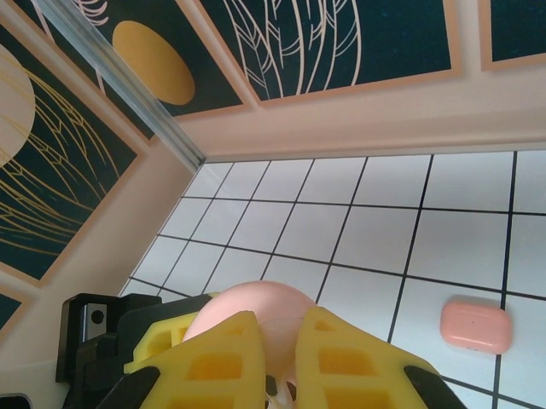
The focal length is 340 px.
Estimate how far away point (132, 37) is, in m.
0.601
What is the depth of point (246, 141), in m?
0.718
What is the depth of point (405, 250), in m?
0.423
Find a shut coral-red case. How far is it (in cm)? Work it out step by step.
Pixel: (476, 325)
Edges: (473, 350), (479, 305)
Size in the image = √((479 − 473)² + (350 − 305)²) = 45 px
Physical size ≈ 4.3 cm
Distance = focal length × physical size ÷ size in the image = 340 × 4.3 ÷ 45 = 32.5 cm
